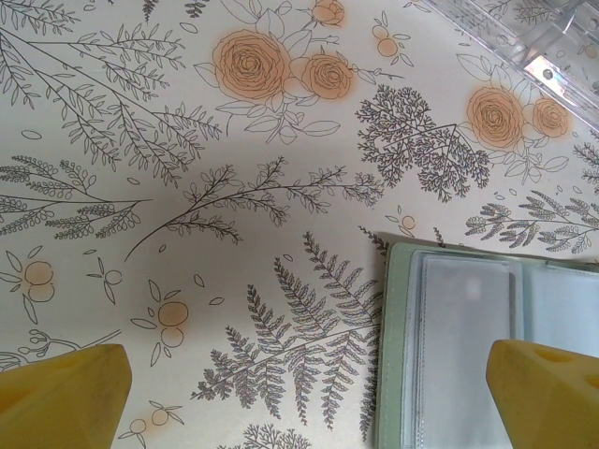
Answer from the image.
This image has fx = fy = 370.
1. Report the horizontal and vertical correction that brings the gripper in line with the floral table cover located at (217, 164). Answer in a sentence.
Jog 44mm to the left and 21mm up.
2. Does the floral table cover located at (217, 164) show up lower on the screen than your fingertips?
No.
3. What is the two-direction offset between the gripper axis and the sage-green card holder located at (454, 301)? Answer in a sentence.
Go 76mm to the right and 45mm down.
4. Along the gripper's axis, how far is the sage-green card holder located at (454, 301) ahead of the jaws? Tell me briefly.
Around 81mm to go.
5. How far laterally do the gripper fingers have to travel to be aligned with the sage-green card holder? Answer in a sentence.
It comes to 76mm to the right.
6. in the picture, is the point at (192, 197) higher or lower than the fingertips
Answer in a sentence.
In the picture, the point at (192, 197) appears higher than the fingertips.
